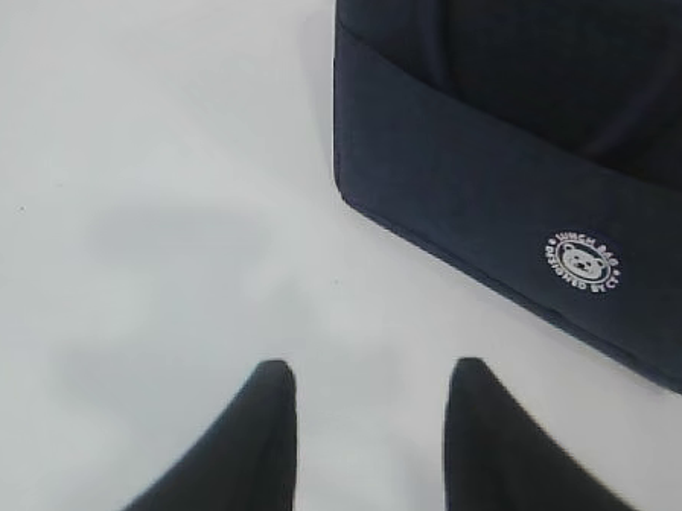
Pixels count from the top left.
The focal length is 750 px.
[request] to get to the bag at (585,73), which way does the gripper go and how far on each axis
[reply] right 79 millimeters; up 23 millimeters; forward 170 millimeters
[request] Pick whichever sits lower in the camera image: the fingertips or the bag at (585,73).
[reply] the fingertips
